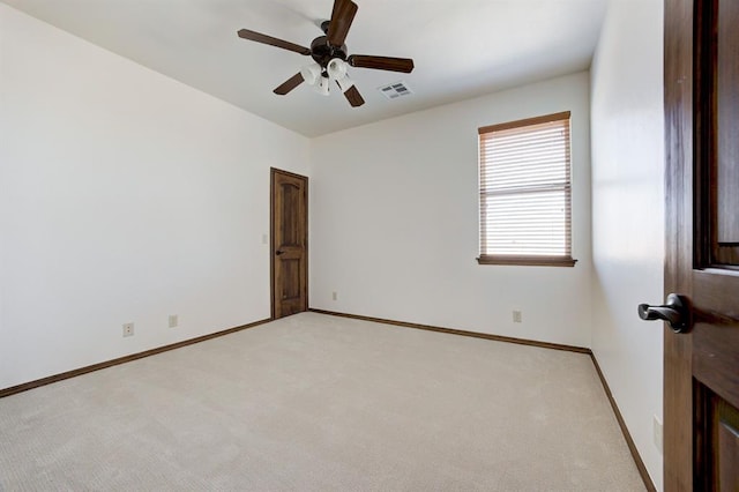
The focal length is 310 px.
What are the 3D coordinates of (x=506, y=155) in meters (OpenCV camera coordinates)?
(1.46, -0.97, 3.35)

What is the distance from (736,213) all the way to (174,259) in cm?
374

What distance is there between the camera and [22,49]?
226 centimetres

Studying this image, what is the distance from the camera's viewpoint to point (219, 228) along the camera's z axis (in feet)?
12.0

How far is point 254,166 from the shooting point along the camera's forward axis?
4035 millimetres

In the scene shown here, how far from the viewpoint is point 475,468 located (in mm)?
1457

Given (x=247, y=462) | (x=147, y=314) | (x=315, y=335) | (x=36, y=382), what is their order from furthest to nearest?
(x=315, y=335) > (x=147, y=314) > (x=36, y=382) > (x=247, y=462)

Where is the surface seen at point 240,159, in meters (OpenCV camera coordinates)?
(-1.59, -1.06, 3.87)

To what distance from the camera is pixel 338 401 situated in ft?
6.81

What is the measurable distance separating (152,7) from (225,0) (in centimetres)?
55

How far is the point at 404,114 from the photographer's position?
3980 millimetres

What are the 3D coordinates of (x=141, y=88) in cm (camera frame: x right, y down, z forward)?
(-213, -147, 293)

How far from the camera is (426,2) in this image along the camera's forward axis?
2119 millimetres

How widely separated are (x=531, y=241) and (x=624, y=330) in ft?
5.21

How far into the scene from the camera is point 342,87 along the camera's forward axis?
2.43 metres

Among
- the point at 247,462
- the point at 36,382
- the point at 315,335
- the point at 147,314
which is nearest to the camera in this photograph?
the point at 247,462

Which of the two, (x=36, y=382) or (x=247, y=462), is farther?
(x=36, y=382)

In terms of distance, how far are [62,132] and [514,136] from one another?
13.3ft

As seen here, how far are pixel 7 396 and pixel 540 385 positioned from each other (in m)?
3.72

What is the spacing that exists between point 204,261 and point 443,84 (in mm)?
3186

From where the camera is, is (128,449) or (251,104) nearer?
(128,449)

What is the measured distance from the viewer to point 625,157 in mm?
1677

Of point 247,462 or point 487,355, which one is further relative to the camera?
point 487,355
